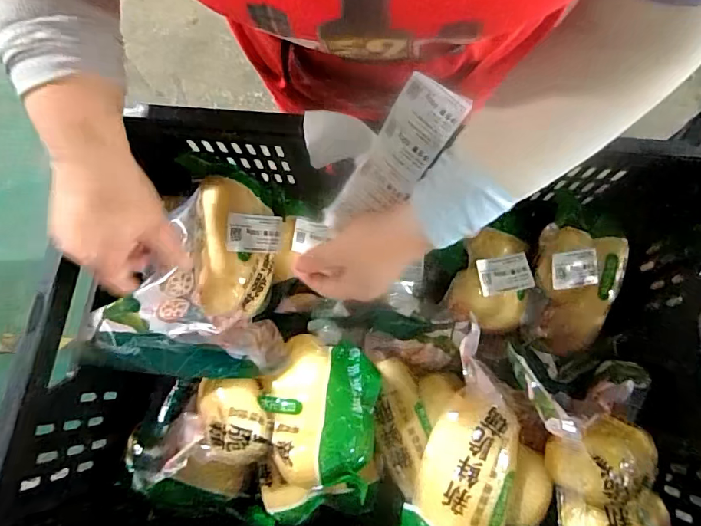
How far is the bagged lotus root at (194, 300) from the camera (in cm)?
46.5
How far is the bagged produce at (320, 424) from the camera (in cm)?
44.6
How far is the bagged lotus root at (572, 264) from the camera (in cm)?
51.8
